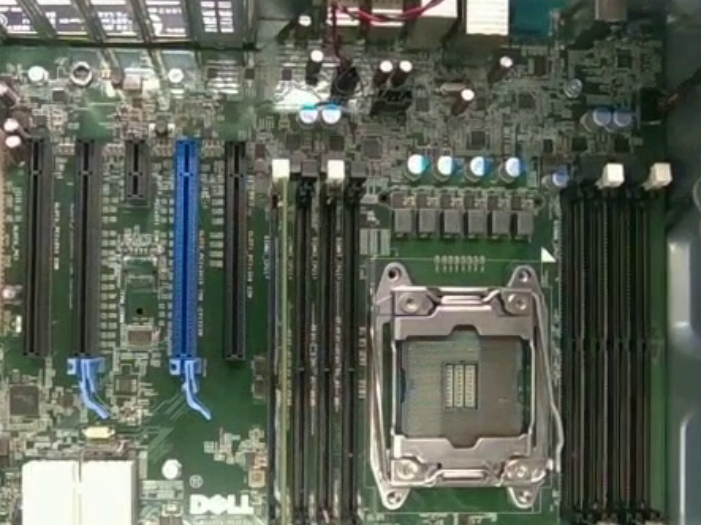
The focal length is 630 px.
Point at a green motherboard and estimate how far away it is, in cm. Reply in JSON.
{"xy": [87, 377], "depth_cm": 24.7}
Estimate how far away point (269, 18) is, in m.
0.262
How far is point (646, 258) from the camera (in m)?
0.264
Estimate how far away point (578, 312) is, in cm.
26.4
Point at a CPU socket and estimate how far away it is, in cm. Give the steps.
Position in the image: (464, 411)
Opposite edges: (465, 288), (465, 487)
Apparent size = 487 − 288 = 199 px
True size ≈ 8.3 cm
Depth = focal length × true size ÷ apparent size = 630 × 8.3 ÷ 199 = 26.3 cm
